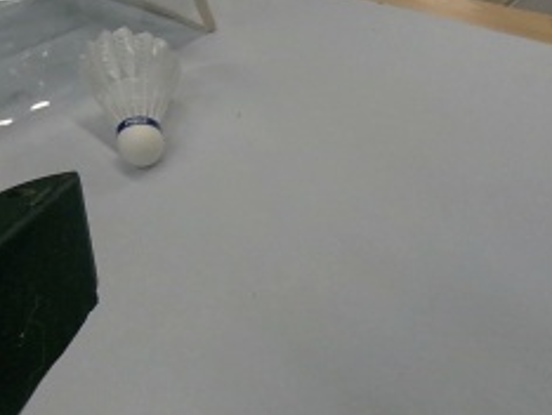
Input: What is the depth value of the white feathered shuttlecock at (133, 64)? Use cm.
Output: Roughly 30.6 centimetres.
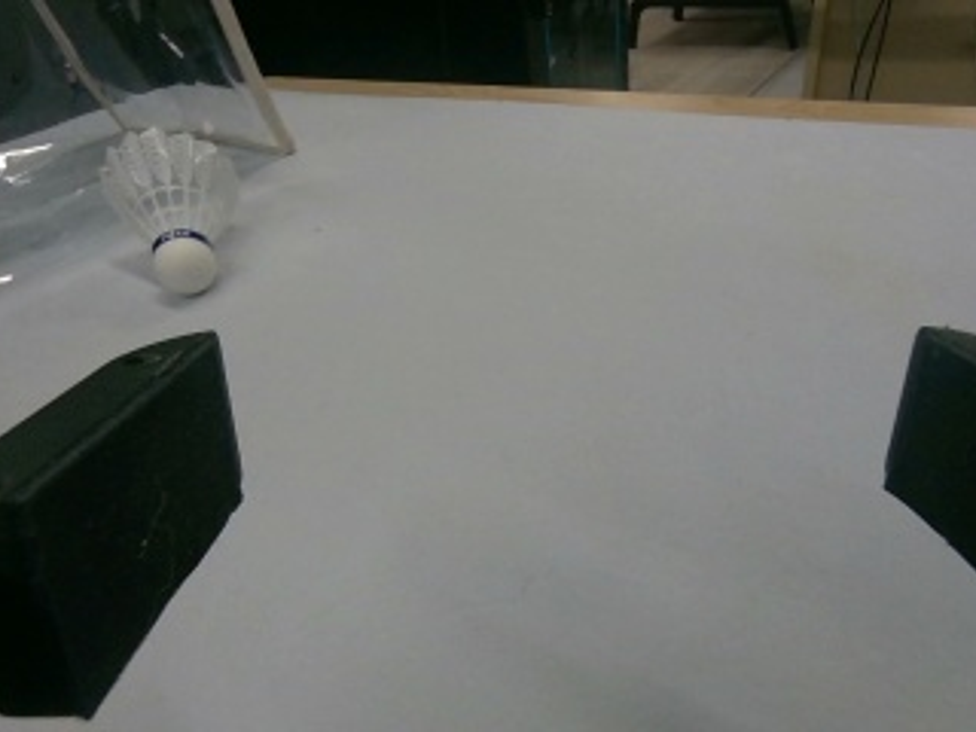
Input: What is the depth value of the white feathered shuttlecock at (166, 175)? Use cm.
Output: Roughly 31.0 centimetres.
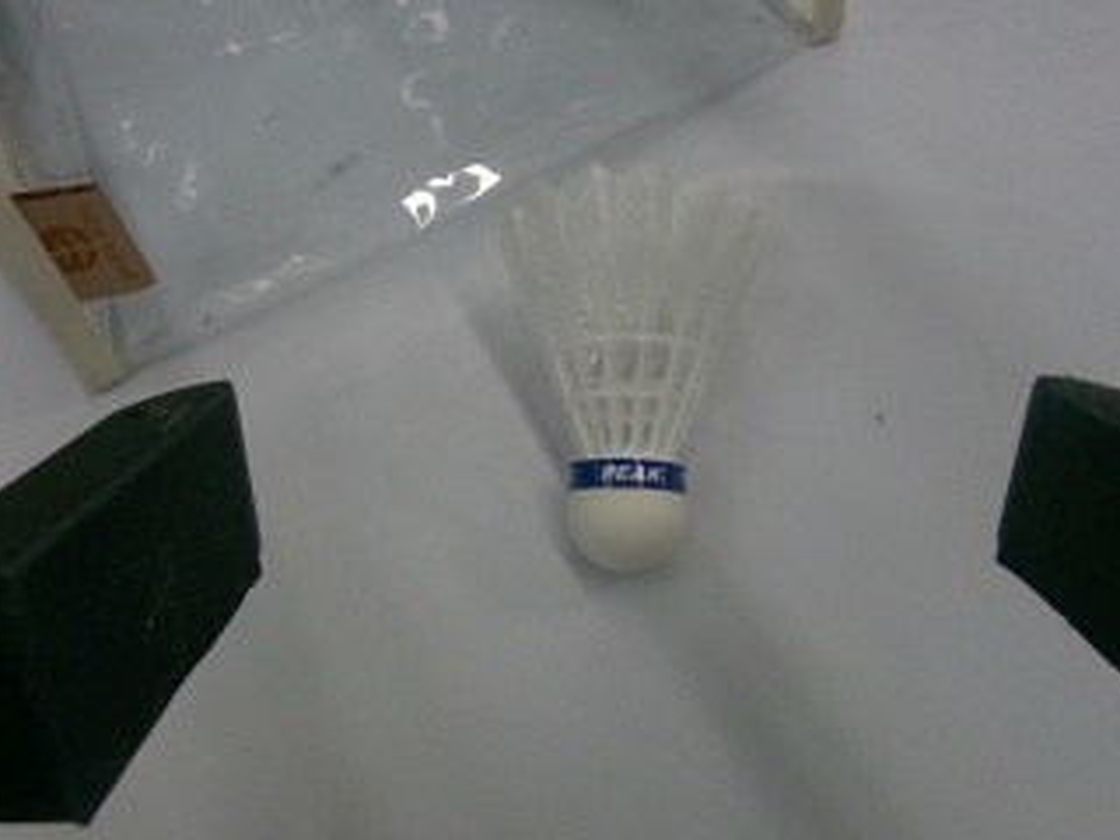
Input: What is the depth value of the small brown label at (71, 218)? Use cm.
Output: Roughly 16.7 centimetres.
